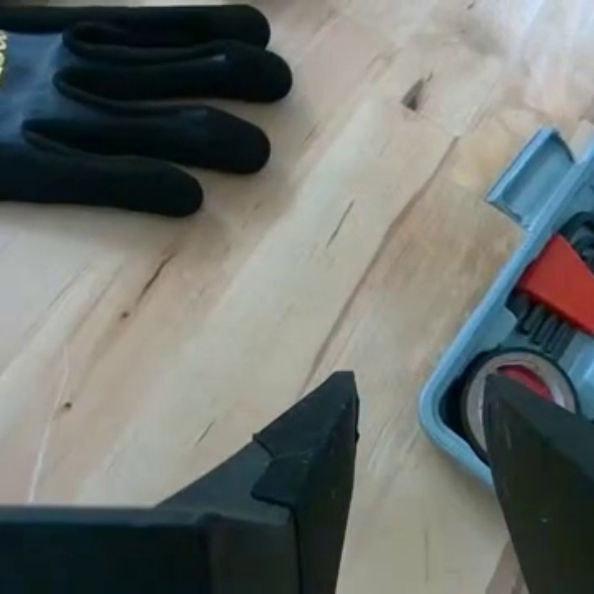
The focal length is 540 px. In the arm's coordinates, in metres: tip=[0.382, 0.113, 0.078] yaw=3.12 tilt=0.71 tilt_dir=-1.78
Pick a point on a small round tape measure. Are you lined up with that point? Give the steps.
Small round tape measure: at (518, 363)
Spot straight below the gripper: (362, 436)
Error right in the image ≈ 0.053 m
Error up in the image ≈ 0.023 m
Image right, in the arm's axes = (cos(yaw), sin(yaw)) = (cos(3.12), sin(3.12)) = (-1.000, 0.022)
Image up, in the arm's axes = (-sin(yaw), cos(yaw)) = (-0.022, -1.000)
Move = error right × image right + error up × image up = 0.053 × (-1.000, 0.022) + 0.023 × (-0.022, -1.000) = (-0.054, -0.022) m
Target = tip + move = (0.382, 0.113) + (-0.054, -0.022) = (0.328, 0.091) m
Length of the move = √((-0.054)² + (-0.022)²) = 0.058 m
Lined up (within 0.02 m)? 0.058 ≥ 0.02, so no
